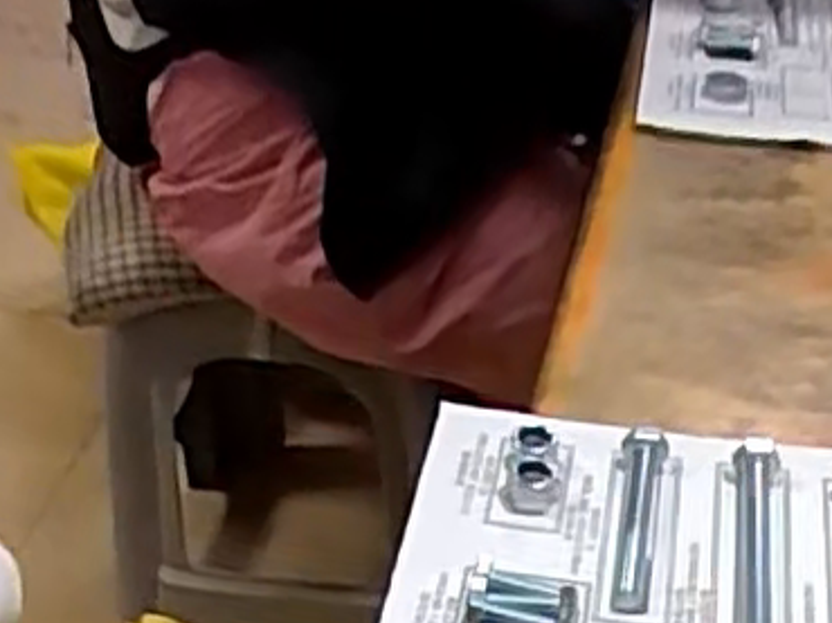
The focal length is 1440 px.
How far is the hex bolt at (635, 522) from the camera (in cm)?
50.8
